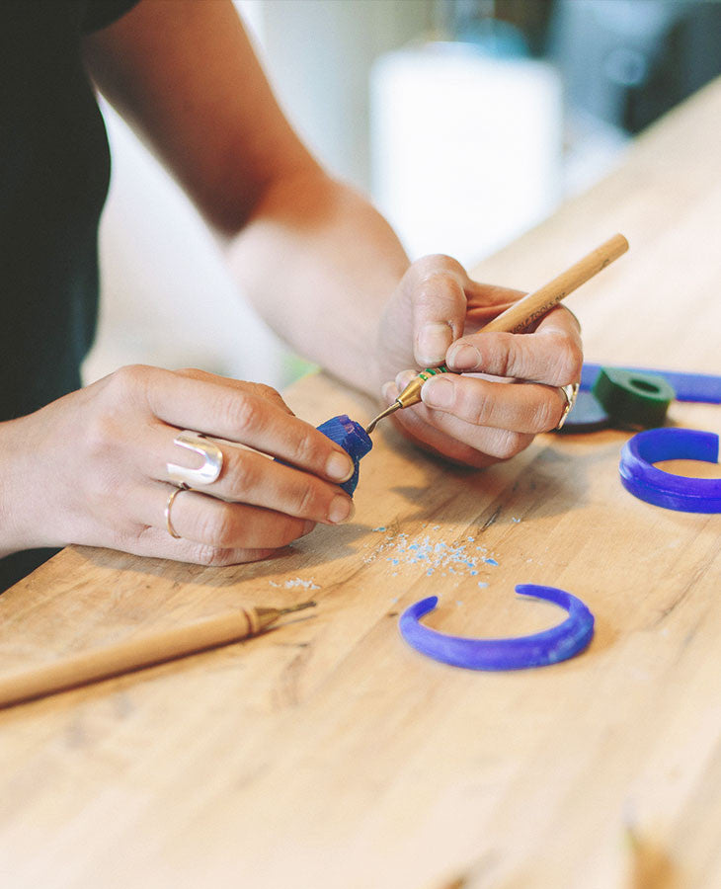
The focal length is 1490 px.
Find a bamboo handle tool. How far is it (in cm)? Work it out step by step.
Location: (523, 311)
Opposite edges: (365, 428), (626, 240)
Apparent span = √((626 − 365)² + (428 − 240)²) = 322 px
Actual span ≈ 12.8 cm
Distance from the camera = focal length × actual span / apparent span = 1490 × 12.8 / 322 = 59.2 cm
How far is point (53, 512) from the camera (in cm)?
54.9
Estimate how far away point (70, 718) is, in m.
0.471
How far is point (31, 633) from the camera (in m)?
0.507
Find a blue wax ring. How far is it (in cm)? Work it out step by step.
Location: (504, 649)
Opposite edges: (407, 641), (593, 631)
Apparent span = √((593 − 407)² + (641 − 631)²) = 186 px
Actual span ≈ 6.1 cm
Distance from the camera = focal length × actual span / apparent span = 1490 × 6.1 / 186 = 48.9 cm
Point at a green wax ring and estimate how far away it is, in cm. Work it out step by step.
Location: (633, 397)
Opposite edges: (594, 383), (668, 409)
Apparent span = √((668 − 594)² + (409 − 383)²) = 78 px
Actual span ≈ 3.4 cm
Distance from the camera = focal length × actual span / apparent span = 1490 × 3.4 / 78 = 64.9 cm
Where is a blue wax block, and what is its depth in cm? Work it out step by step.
Location: (348, 443)
Opposite edges: (340, 414), (352, 496)
Apparent span = √((352 − 340)² + (496 − 414)²) = 83 px
Actual span ≈ 3.1 cm
Distance from the camera = focal length × actual span / apparent span = 1490 × 3.1 / 83 = 55.7 cm
